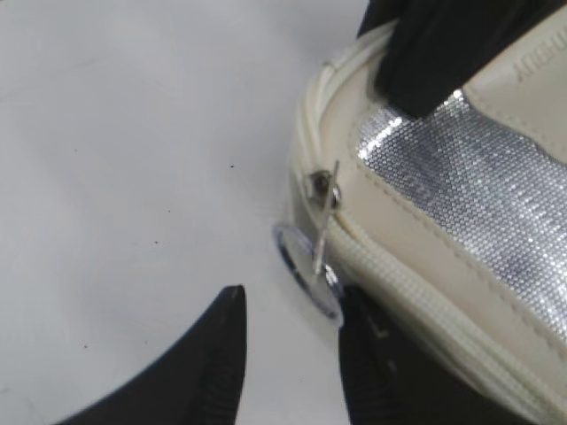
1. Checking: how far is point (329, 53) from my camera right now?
~11.3 inches
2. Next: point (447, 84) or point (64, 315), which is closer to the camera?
point (447, 84)
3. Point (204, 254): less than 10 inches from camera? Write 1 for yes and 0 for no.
1
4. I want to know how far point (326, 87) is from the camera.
~4.8 inches
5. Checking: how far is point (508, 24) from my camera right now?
~4.6 inches
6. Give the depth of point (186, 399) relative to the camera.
~2.7 inches
